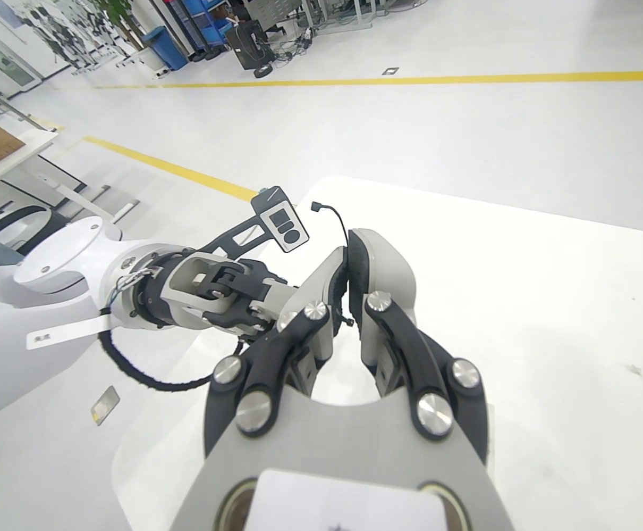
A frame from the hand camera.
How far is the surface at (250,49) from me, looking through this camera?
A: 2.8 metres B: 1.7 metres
A
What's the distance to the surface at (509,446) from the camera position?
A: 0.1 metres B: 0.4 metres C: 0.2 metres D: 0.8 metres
C
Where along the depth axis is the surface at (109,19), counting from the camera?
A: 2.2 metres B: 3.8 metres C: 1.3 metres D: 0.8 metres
B
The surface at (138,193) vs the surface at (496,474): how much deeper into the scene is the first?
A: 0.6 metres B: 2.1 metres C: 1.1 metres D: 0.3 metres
B
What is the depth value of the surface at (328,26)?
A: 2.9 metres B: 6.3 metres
A
